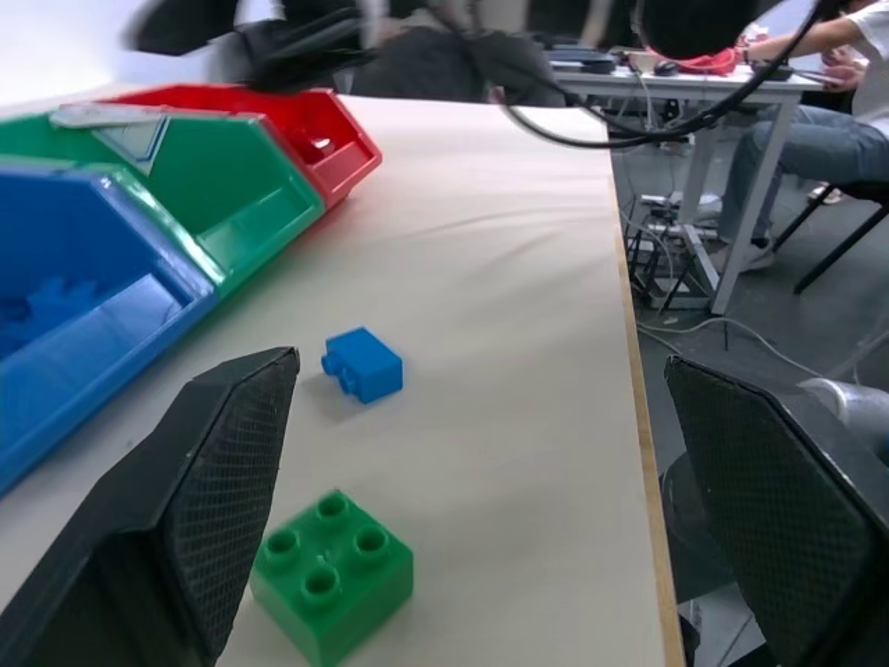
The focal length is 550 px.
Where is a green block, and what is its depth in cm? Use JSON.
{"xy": [331, 575], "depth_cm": 13.2}
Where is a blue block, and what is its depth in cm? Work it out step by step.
Position in the image: (368, 371)
Opposite edges: (335, 338), (391, 394)
Span in pixels = sqrt((391 - 335)^2 + (394 - 338)^2) = 79 px
Actual span ≈ 3.4 cm
Depth = focal length * actual span / span in pixels = 550 * 3.4 / 79 = 23.7 cm
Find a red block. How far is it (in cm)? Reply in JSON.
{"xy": [320, 135], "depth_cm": 43.1}
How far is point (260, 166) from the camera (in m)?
0.319
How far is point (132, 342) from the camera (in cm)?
19.6
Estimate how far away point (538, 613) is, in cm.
15.1
